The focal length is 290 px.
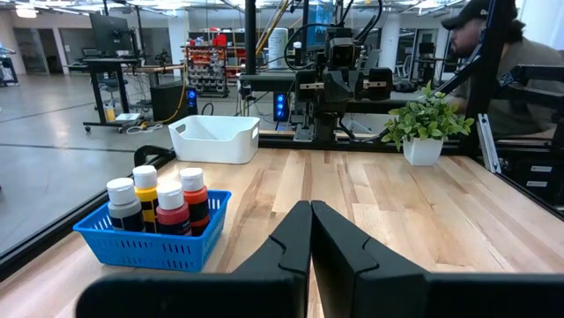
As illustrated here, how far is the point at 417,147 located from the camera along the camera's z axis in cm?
62.4

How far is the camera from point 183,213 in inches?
12.69

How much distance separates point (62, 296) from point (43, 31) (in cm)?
613.8

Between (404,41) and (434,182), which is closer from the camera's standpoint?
(434,182)

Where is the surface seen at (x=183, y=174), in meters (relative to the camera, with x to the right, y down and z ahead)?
(-0.122, 0.015, 0.347)

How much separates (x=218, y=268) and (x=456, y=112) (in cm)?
66.7

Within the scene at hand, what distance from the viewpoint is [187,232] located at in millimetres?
330

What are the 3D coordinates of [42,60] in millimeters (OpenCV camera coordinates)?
(-4083, -1708, 4769)

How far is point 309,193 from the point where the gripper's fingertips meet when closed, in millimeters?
417

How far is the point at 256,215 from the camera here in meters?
0.453

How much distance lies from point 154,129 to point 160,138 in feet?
1.515

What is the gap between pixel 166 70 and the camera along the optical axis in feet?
14.174

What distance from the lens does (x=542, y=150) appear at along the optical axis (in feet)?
2.248

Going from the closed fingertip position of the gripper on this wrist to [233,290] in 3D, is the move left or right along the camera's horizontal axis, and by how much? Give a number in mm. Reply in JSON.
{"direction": "left", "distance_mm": 16}

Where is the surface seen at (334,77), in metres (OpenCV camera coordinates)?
(0.093, -0.158, 0.534)

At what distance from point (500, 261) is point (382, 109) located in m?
0.470

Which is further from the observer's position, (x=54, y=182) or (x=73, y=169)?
(x=73, y=169)

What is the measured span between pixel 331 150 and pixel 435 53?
3805 millimetres

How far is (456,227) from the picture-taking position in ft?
1.374

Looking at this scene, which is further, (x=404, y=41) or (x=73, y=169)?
(x=404, y=41)

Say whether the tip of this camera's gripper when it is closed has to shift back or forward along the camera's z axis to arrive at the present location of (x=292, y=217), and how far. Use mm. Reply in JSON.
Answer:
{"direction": "back", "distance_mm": 22}

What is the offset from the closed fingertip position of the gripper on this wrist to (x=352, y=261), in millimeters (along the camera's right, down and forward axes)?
(5, 3, -47)

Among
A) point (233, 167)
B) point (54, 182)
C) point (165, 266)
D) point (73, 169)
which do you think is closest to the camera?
point (165, 266)

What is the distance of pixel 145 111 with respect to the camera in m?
4.713

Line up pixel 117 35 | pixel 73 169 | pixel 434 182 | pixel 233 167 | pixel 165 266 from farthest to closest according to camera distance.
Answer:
pixel 117 35 > pixel 73 169 > pixel 233 167 > pixel 434 182 > pixel 165 266

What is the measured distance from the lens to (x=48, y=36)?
4.653 meters

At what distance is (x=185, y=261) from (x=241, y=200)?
18.2cm
